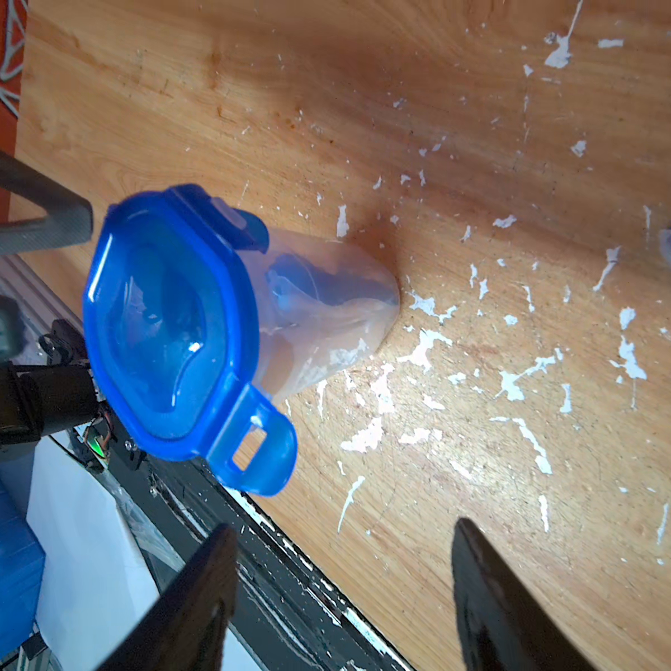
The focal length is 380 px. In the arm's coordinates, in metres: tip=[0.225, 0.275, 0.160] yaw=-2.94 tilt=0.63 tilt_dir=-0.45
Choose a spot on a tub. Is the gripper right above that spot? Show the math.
Tub: at (179, 325)
Where the gripper would land: (474, 398)
Gap right in the image ≈ -0.062 m
Gap up in the image ≈ 0.048 m
Image right, in the arm's axes = (cos(yaw), sin(yaw)) = (cos(-2.94), sin(-2.94)) = (-0.980, -0.200)
Image up, in the arm's axes = (-sin(yaw), cos(yaw)) = (0.200, -0.980)
Move = gap right × image right + gap up × image up = -0.062 × (-0.980, -0.200) + 0.048 × (0.200, -0.980) = (0.070, -0.035) m
Target = tip + move = (0.225, 0.275) + (0.070, -0.035) = (0.295, 0.240) m
Distance to move = √(0.070² + (-0.035)²) = 0.078 m
Lined up (within 0.02 m)? 0.078 ≥ 0.02, so no
